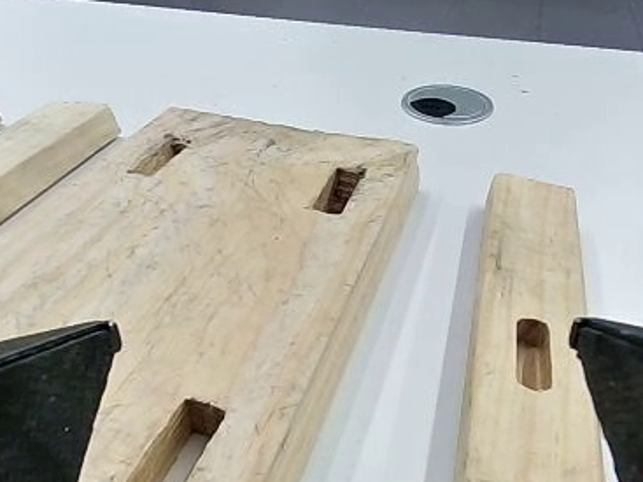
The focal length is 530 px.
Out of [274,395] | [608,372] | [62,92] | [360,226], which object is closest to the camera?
[608,372]

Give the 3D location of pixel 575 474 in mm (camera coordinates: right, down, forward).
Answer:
(65, 59, 127)

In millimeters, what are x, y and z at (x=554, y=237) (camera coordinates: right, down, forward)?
(92, -1, 206)

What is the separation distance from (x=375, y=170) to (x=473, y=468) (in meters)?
0.144

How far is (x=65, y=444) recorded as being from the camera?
0.080 m

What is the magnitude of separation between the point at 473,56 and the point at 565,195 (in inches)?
8.66

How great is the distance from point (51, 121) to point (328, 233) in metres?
0.179

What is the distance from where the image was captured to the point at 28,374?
0.073m

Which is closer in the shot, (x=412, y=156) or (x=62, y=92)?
(x=412, y=156)

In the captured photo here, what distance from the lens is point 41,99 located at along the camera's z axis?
373 mm

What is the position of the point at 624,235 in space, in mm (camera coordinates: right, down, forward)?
(139, -2, 240)

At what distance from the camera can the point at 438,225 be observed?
0.251 metres

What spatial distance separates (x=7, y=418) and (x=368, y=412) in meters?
0.120

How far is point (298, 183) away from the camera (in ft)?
0.773

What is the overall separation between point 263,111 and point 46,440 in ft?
0.980

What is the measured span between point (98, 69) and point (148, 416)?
33.7 cm

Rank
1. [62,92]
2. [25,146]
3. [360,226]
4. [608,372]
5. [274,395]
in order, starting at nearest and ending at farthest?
[608,372] → [274,395] → [360,226] → [25,146] → [62,92]

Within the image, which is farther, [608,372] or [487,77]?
[487,77]

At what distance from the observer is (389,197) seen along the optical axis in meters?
0.225

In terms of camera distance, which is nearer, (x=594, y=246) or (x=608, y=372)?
(x=608, y=372)

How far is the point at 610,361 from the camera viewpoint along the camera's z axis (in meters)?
0.079

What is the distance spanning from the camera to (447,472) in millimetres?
151

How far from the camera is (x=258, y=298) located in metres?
0.178
